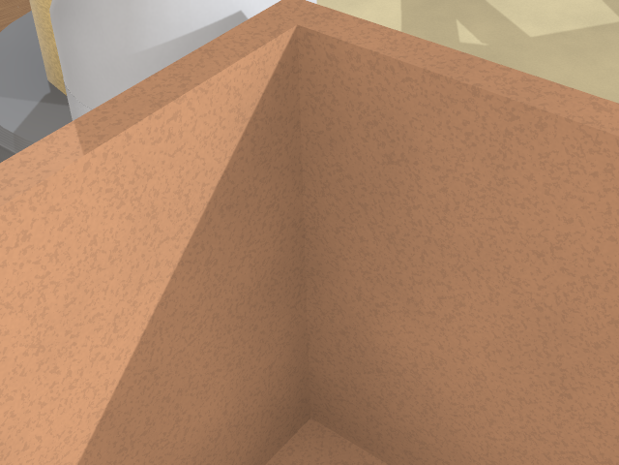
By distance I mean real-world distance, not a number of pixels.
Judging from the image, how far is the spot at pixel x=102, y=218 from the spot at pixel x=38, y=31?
185 millimetres
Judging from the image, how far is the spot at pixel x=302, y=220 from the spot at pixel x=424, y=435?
61 millimetres
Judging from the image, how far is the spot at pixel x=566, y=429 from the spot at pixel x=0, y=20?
1869 millimetres
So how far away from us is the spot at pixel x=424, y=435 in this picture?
224 millimetres
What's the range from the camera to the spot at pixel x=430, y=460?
228 millimetres
